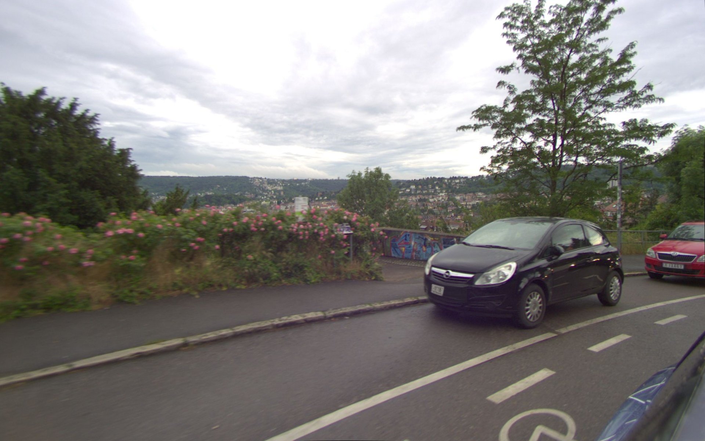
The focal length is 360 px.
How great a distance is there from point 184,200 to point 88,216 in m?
11.1

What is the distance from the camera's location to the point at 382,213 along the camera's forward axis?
30623mm

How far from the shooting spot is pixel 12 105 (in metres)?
10.3

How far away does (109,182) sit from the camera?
1178 centimetres

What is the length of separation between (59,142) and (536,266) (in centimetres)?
1393

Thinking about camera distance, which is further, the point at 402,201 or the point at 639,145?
the point at 402,201

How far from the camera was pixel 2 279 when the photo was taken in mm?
4774

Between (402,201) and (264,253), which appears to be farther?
(402,201)

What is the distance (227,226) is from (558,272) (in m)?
5.30

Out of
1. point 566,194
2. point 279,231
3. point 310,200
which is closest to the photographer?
point 279,231

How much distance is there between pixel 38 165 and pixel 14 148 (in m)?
0.63

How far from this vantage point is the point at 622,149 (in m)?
13.0

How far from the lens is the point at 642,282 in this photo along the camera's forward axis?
27.6ft

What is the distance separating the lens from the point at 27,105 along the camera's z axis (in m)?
10.7

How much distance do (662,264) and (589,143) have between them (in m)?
7.57

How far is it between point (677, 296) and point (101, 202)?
14.6 meters

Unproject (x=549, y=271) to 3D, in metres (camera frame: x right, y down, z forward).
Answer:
(2.79, 0.73, 5.03)

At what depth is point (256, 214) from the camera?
7.10 metres

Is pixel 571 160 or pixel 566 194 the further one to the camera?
pixel 566 194

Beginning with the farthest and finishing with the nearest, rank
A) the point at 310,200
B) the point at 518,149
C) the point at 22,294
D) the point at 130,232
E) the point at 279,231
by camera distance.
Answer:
the point at 518,149 > the point at 310,200 > the point at 279,231 > the point at 130,232 > the point at 22,294

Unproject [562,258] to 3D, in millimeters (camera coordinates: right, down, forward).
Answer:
(3088, 590, 5236)

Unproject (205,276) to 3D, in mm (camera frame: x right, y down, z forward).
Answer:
(-2393, 973, 6104)

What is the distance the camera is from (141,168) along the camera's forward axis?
1293cm
